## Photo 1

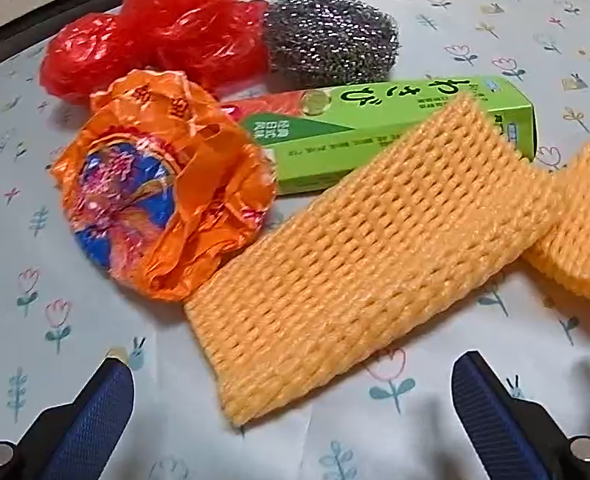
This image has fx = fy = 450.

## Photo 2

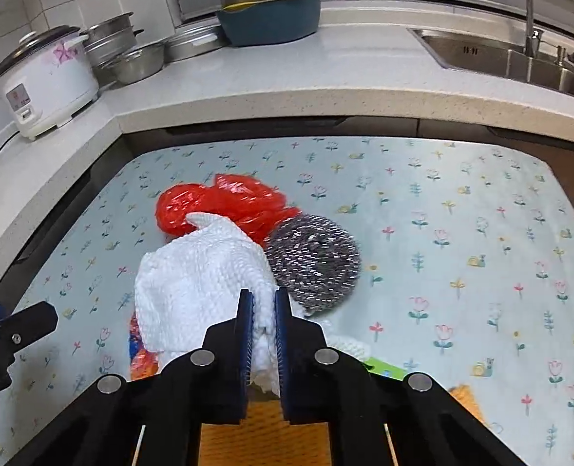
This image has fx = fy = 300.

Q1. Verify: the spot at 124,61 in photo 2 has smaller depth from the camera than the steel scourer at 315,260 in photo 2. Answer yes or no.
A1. no

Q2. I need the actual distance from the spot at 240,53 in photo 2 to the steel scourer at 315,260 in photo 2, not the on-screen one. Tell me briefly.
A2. It comes to 57.7cm.

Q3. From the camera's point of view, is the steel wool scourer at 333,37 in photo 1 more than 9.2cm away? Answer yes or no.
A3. yes

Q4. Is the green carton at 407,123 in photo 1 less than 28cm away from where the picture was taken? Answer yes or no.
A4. yes

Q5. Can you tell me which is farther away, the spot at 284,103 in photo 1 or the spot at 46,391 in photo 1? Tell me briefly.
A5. I'd go with the spot at 284,103 in photo 1.

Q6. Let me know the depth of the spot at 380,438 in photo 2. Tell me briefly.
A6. 5.1cm or so.

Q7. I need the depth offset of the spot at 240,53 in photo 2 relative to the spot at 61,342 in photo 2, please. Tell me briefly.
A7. 35.7cm.

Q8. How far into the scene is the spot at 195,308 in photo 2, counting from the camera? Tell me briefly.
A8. The camera is 14.1cm from the spot at 195,308 in photo 2.

